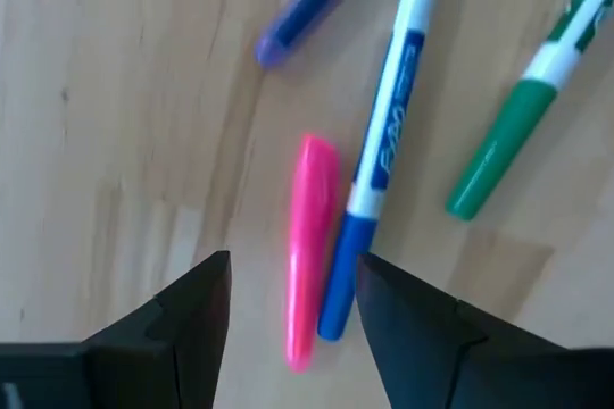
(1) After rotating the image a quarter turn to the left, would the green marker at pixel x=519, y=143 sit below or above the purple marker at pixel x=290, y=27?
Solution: above
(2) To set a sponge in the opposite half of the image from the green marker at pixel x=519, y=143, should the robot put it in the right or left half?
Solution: left
